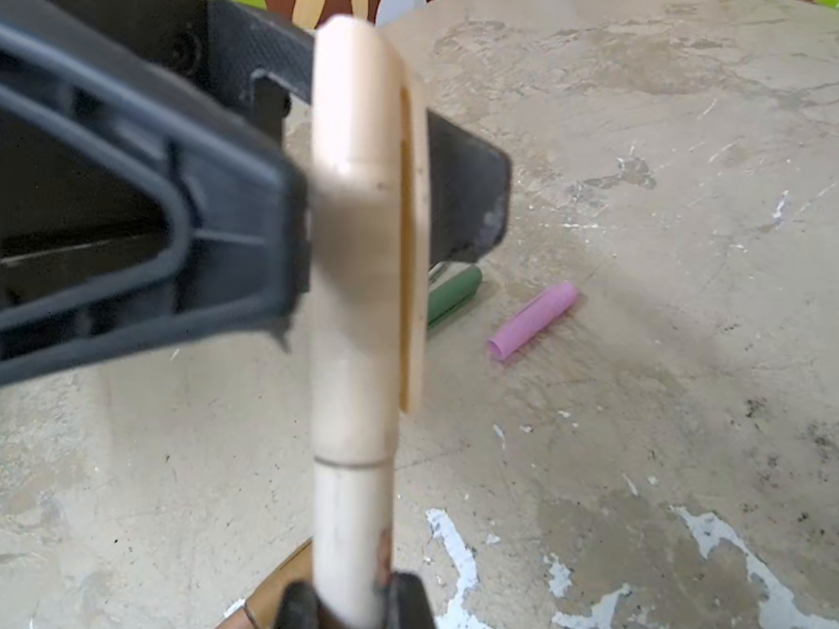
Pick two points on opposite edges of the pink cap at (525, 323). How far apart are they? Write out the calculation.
Physical span ≈ 6.1 cm
Opposite edges: (489, 353), (573, 285)
Span in the image = √((573 - 489)² + (353 - 285)²) = 108 px
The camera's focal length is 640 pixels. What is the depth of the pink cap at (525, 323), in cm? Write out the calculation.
Distance from the camera = focal length × physical span / span in the image = 640 × 6.1 / 108 = 36.1 cm
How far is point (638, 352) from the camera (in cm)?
32.2
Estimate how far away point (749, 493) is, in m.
0.26
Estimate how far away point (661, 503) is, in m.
0.27
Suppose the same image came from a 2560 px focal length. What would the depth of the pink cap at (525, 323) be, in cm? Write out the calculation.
Distance from the camera = focal length × physical span / span in the image = 2560 × 6.1 / 108 = 144.6 cm
